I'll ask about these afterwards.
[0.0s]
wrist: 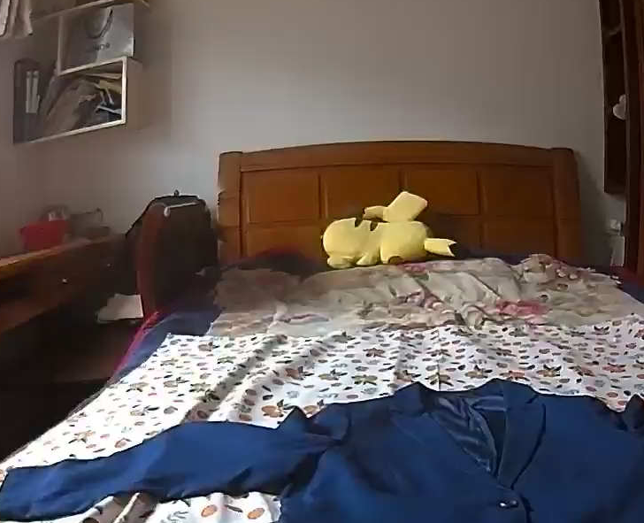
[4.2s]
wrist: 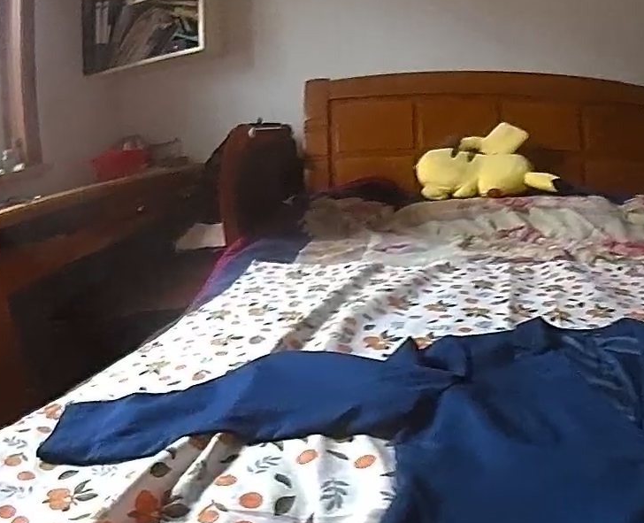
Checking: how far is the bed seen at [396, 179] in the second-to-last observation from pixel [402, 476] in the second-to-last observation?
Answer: 1.69m
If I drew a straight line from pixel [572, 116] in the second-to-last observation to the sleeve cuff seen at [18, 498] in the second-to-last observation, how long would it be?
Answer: 2.38m
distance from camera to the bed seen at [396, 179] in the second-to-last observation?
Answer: 2.18m
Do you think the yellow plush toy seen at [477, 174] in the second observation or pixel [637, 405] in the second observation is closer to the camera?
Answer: pixel [637, 405] in the second observation
